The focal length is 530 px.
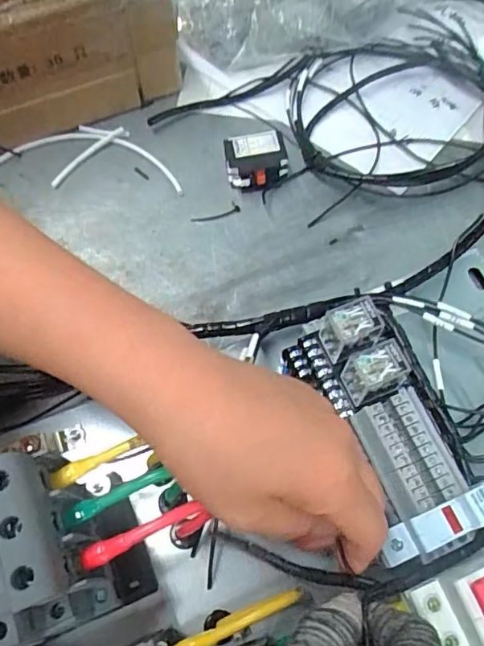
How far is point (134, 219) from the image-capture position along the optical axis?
1.403ft

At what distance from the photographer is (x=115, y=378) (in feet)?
0.735

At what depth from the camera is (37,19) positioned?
0.384 metres

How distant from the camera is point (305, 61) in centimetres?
47.9

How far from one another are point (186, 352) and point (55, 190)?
10.81 inches

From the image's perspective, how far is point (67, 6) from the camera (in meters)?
0.385

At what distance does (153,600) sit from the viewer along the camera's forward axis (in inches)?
11.93

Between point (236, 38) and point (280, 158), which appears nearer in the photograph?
point (280, 158)

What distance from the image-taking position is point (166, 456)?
0.231m

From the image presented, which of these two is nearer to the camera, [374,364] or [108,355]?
[108,355]

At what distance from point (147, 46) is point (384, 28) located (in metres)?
0.238

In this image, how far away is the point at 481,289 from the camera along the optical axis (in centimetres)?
38.5

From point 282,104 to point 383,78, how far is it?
0.098m

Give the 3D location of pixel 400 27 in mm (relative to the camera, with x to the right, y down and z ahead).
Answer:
(151, -279, 510)

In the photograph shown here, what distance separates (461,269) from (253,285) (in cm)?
15.5

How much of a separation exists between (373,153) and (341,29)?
131mm

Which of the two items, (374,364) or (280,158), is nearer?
(374,364)

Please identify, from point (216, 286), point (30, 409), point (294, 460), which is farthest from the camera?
point (216, 286)

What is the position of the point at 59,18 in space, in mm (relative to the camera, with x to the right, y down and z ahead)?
(-128, -214, 389)

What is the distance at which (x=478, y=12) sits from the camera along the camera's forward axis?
52.8 cm

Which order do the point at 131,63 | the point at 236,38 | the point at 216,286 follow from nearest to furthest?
the point at 216,286 → the point at 131,63 → the point at 236,38

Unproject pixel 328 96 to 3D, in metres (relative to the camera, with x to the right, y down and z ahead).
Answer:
(0.078, -0.203, 0.482)

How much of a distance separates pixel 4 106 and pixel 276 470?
0.363 meters
